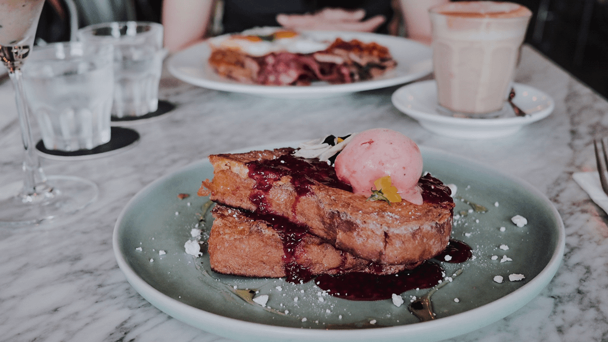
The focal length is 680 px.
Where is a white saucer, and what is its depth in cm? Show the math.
Location: (471, 127)
Opposite edges: (394, 106), (548, 115)
Size in pixels = sqrt((548 - 394)^2 + (115 - 106)^2) = 154 px
Physical size: about 13.1 cm
Distance from the camera = focal length * physical size / size in pixels = 680 * 13.1 / 154 = 57.8 cm
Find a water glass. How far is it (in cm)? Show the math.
Location: (71, 94)
Opposite edges: (65, 43), (76, 150)
Size in pixels = sqrt((76 - 65)^2 + (150 - 43)^2) = 108 px
Physical size: about 8.7 cm
Distance from the camera = focal length * physical size / size in pixels = 680 * 8.7 / 108 = 54.8 cm
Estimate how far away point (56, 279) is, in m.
0.41
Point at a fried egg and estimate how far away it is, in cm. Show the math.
Location: (269, 42)
Opposite edges: (209, 41), (329, 43)
Size in pixels = sqrt((329 - 209)^2 + (43 - 41)^2) = 120 px
Physical size: about 13.6 cm
Distance from the camera = focal length * physical size / size in pixels = 680 * 13.6 / 120 = 77.1 cm
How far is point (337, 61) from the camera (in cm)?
68.5
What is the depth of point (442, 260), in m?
0.41
